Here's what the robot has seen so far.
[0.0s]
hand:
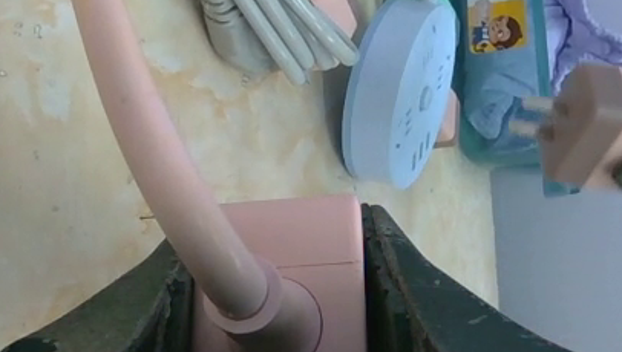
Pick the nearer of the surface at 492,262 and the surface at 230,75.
surface at 230,75
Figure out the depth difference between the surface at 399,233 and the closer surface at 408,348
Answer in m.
0.036
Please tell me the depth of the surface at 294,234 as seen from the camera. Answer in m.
0.104
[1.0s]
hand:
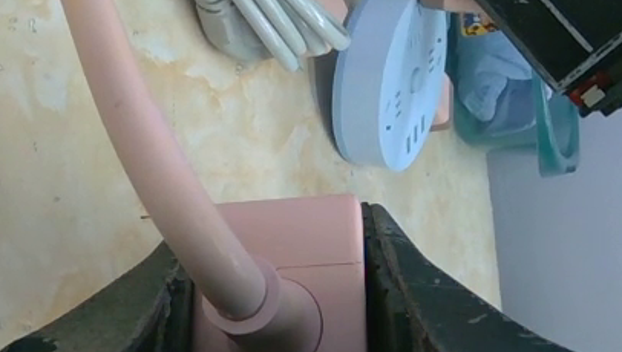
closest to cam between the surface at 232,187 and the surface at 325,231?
surface at 325,231
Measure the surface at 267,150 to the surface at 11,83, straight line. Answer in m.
0.141
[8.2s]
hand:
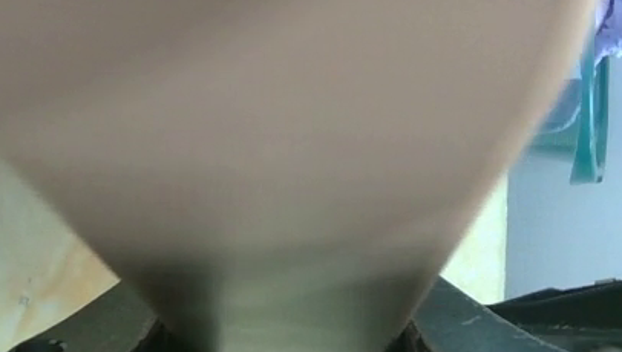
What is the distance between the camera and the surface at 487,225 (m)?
0.595
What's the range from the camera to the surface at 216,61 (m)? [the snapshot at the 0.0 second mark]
0.277
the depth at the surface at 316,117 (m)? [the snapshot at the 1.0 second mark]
0.362
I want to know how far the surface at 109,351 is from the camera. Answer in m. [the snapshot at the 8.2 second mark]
0.072
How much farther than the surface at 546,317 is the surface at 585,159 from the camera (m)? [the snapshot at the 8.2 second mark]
0.317
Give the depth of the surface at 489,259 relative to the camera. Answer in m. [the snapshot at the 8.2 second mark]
0.599
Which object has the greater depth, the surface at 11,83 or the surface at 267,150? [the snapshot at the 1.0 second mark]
surface at 267,150
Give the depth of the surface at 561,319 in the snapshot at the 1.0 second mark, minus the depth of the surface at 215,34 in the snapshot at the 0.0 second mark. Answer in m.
0.498
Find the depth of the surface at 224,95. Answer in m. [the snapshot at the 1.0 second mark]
0.286
